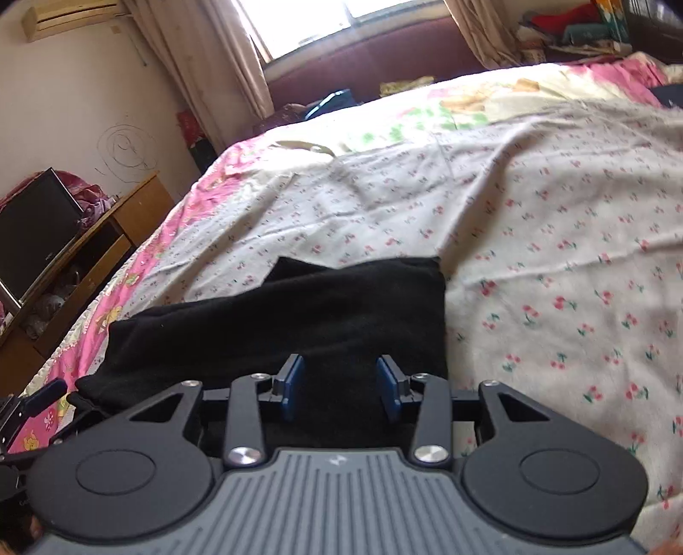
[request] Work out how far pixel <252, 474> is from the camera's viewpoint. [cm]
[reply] 4.9 cm
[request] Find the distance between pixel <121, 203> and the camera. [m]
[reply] 1.136 m
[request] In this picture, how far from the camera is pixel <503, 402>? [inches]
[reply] 3.0 in
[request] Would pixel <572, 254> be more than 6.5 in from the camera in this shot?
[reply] yes
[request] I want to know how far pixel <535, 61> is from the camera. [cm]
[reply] 120.7 cm
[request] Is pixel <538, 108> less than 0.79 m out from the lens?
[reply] yes
